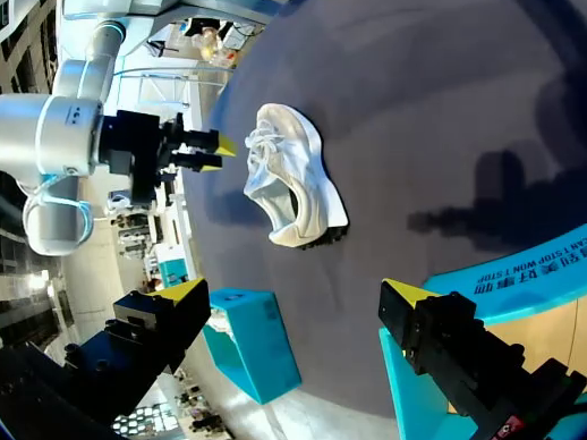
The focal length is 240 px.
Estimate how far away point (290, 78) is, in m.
0.469
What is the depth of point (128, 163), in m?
0.240
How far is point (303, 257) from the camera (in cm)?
47.9
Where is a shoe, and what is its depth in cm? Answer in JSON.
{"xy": [290, 180], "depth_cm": 35.6}
